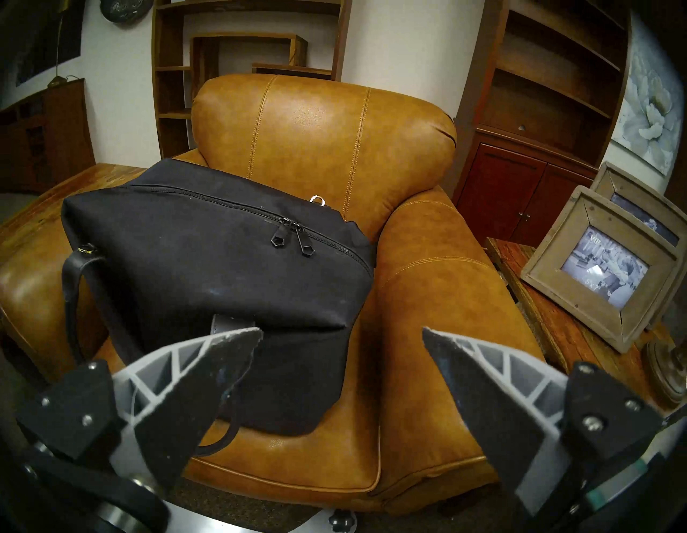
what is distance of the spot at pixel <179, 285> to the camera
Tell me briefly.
Depth: 223 mm.

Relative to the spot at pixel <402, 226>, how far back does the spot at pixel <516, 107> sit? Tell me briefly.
I'd say 751 mm.

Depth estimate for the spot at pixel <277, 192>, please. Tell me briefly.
Estimated at 367 mm.

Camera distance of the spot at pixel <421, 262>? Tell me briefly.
That's 523 mm.

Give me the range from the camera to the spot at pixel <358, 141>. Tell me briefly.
That's 685 mm.

